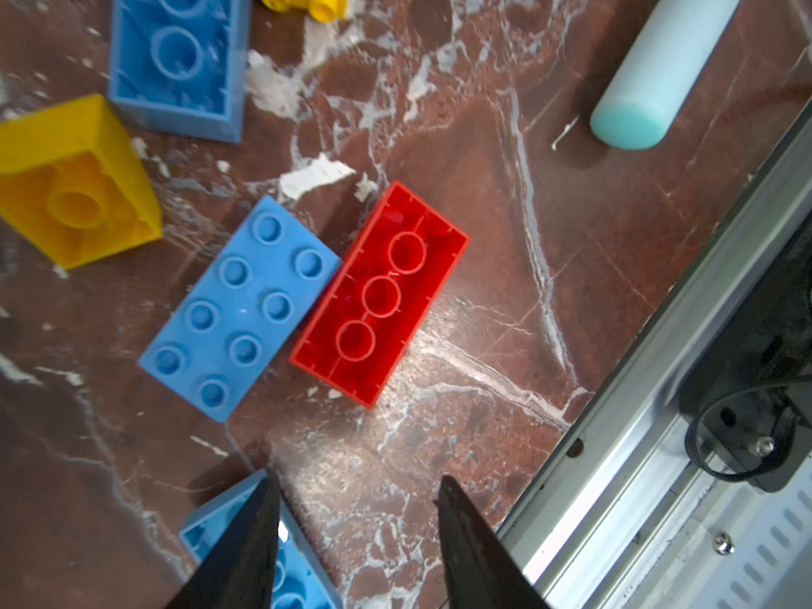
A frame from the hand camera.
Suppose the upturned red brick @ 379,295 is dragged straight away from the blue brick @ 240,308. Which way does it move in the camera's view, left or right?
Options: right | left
right
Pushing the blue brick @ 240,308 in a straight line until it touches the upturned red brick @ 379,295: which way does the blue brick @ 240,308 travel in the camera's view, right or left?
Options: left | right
right
